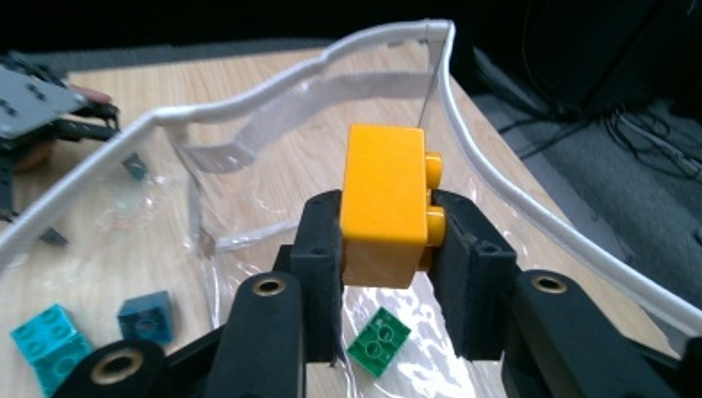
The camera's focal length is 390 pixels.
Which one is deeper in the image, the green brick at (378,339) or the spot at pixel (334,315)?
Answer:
The more distant is the green brick at (378,339).
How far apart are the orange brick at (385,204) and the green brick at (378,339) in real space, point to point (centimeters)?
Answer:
Best guess: 23.5 centimeters.
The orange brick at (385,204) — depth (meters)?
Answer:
The depth is 0.090 meters.
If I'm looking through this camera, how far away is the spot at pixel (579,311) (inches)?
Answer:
It's roughly 2.4 inches from the lens.
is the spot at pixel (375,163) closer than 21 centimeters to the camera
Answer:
yes
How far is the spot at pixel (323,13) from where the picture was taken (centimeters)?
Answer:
Estimated at 114.1 centimeters.
